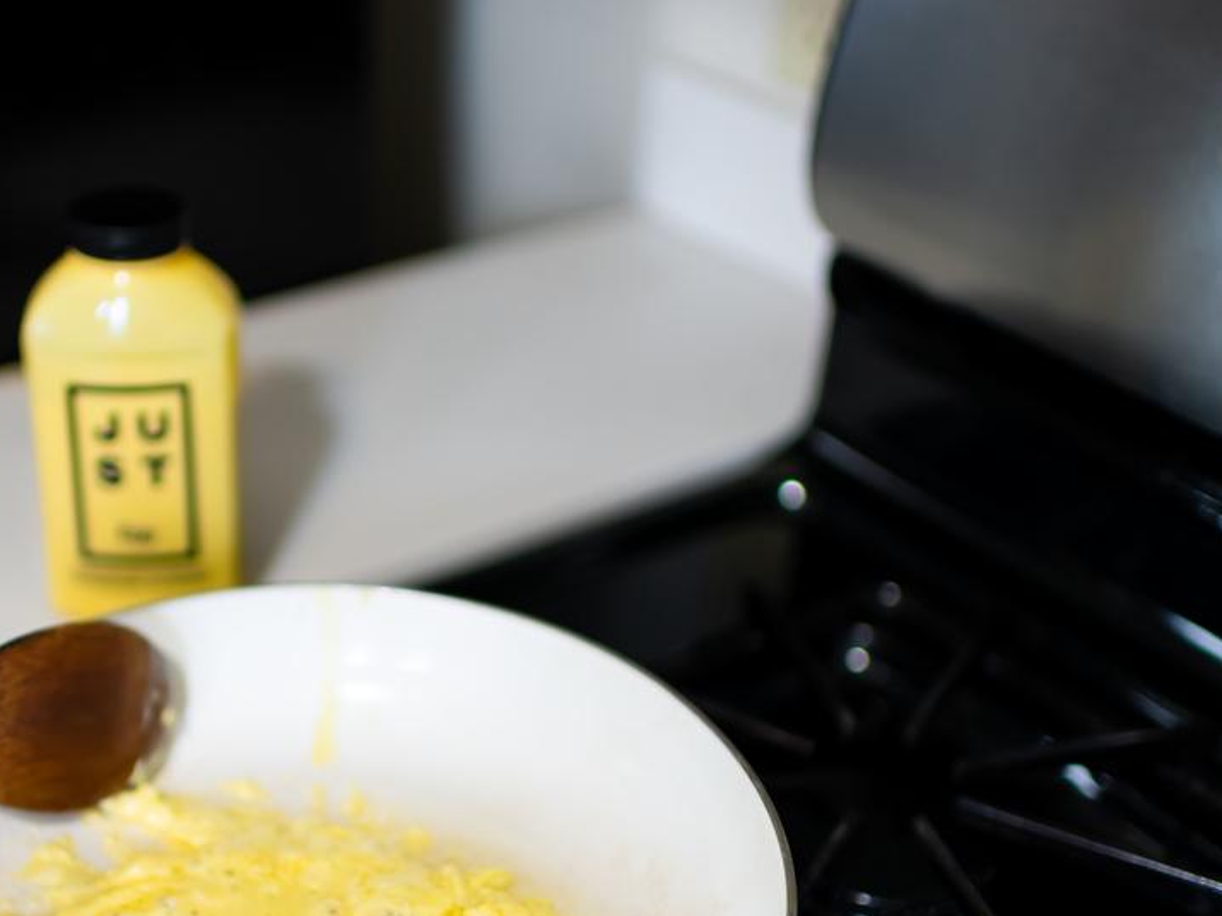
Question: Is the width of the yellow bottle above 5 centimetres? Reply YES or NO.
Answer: YES

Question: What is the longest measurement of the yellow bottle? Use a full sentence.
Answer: At full length, the yellow bottle measures close to 13.6 centimetres.

